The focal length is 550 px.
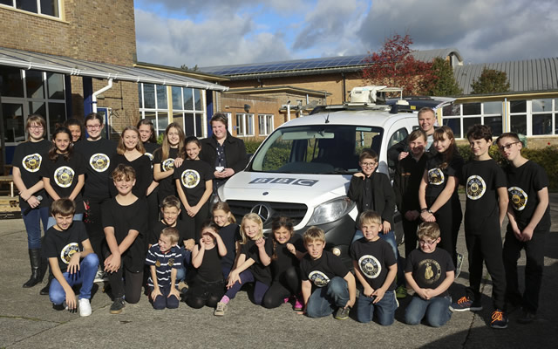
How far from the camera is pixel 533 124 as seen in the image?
30.8 meters

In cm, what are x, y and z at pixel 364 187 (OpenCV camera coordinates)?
(87, 13, 556)

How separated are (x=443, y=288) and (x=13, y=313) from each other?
3983 mm

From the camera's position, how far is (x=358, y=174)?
5590 millimetres

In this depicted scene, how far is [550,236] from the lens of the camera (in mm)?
8188

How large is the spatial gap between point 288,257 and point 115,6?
16.3 metres

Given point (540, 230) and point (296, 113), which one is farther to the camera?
point (296, 113)

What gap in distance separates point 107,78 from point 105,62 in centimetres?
471

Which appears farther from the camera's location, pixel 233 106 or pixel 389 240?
pixel 233 106

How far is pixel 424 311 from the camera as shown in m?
4.76

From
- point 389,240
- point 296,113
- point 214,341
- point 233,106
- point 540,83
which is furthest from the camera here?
point 540,83

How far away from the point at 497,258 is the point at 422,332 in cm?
95

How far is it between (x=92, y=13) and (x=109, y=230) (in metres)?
14.9

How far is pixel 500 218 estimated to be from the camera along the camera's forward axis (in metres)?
4.77

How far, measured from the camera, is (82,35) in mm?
17859

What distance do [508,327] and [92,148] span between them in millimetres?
4539

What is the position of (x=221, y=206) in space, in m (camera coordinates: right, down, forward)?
(-0.60, 0.33, 5.72)

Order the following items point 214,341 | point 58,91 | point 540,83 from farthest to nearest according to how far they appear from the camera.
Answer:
point 540,83 → point 58,91 → point 214,341

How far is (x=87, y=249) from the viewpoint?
17.7 ft

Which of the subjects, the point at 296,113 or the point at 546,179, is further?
the point at 296,113

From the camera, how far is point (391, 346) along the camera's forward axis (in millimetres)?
4289

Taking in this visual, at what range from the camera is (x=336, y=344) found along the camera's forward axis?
4367 millimetres

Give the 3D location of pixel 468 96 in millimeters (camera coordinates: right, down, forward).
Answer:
(10624, -4372, 30875)
